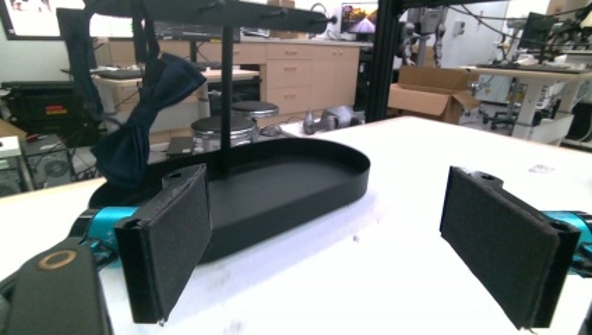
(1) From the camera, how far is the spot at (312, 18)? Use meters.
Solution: 0.347
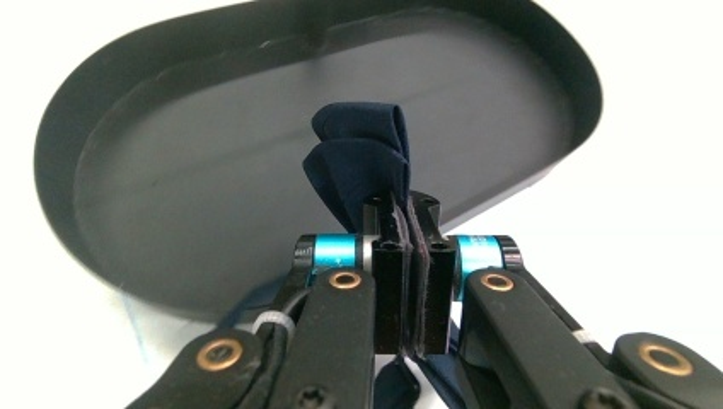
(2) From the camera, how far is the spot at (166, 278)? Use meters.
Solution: 0.156
